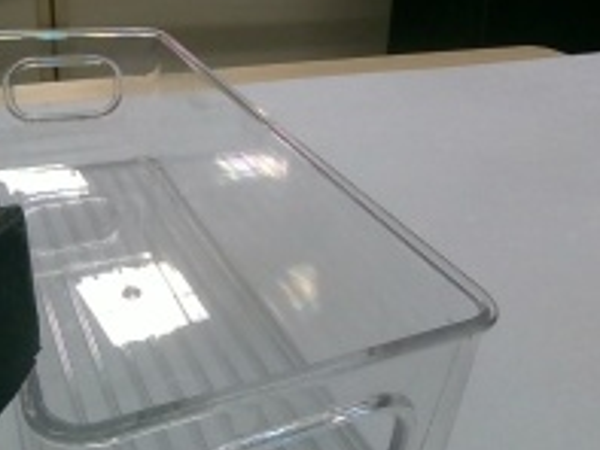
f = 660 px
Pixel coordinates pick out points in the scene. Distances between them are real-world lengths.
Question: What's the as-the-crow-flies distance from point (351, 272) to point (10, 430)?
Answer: About 11.6 centimeters.

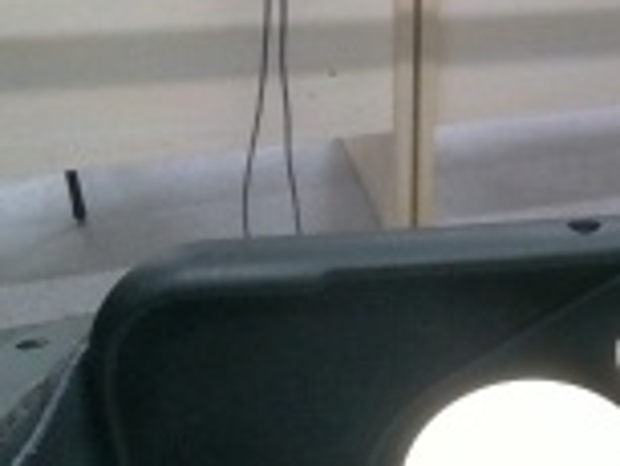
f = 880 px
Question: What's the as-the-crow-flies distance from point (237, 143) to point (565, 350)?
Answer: About 133.0 centimeters.

